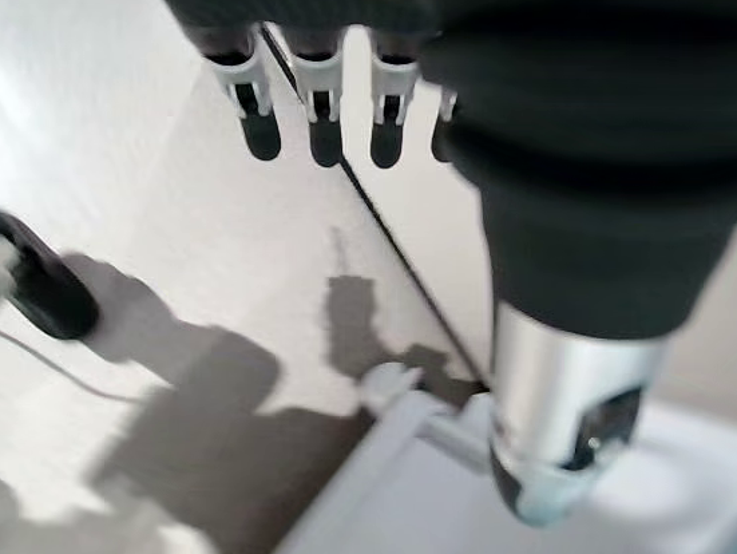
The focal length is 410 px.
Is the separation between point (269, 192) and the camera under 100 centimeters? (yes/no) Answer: yes
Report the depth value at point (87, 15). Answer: 50.6 centimeters
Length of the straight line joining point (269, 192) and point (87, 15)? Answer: 28.8 centimeters
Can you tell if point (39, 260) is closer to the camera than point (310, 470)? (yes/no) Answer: yes
